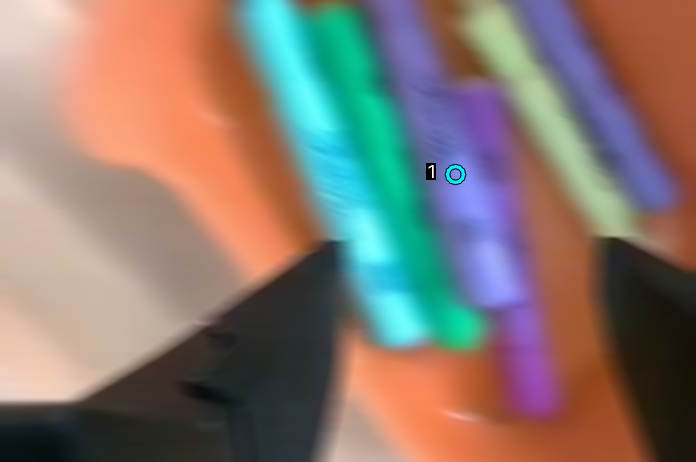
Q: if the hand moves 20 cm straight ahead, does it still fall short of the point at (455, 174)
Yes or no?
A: No.
